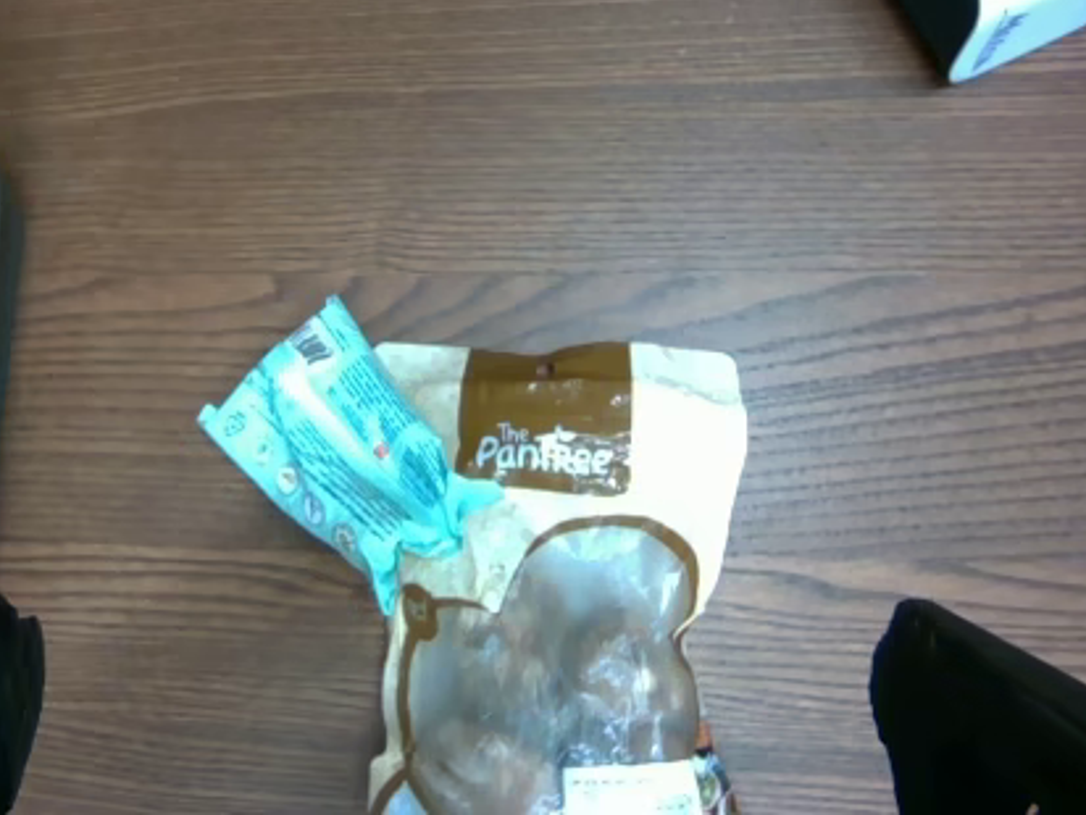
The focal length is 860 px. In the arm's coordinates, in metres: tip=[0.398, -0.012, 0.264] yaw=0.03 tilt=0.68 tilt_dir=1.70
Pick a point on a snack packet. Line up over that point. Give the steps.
Snack packet: pixel (540, 679)
Spot straight below the gripper: (478, 566)
Gap right in the picture ≈ 0.023 m
Gap up in the picture ≈ -0.040 m
Picture right, in the arm's axes = (cos(yaw), sin(yaw)) = (cos(0.03), sin(0.03)) = (1.000, 0.030)
Picture up, in the arm's axes = (-sin(yaw), cos(yaw)) = (-0.030, 1.000)
Move = gap right · picture right + gap up · picture up = 0.023 · (1.000, 0.030) + (-0.040) · (-0.030, 1.000) = (0.024, -0.039) m
Goal = tip + move = (0.398, -0.012) + (0.024, -0.039) = (0.422, -0.051) m
Length of the move = √(0.024² + (-0.039)²) = 0.046 m
Lined up already (within 0.02 m)? 0.046 ≥ 0.02, so no
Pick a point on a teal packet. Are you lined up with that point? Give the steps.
Teal packet: pixel (316, 429)
Spot straight below the gripper: (478, 566)
Gap right in the picture ≈ -0.063 m
Gap up in the picture ≈ 0.052 m
Picture right, in the arm's axes = (cos(yaw), sin(yaw)) = (cos(0.03), sin(0.03)) = (1.000, 0.030)
Picture up, in the arm's axes = (-sin(yaw), cos(yaw)) = (-0.030, 1.000)
Move = gap right · picture right + gap up · picture up = -0.063 · (1.000, 0.030) + 0.052 · (-0.030, 1.000) = (-0.065, 0.050) m
Goal = tip + move = (0.398, -0.012) + (-0.065, 0.050) = (0.333, 0.038) m
Length of the move = √((-0.065)² + 0.050²) = 0.082 m
Lined up (within 0.02 m)? 0.082 ≥ 0.02, so no
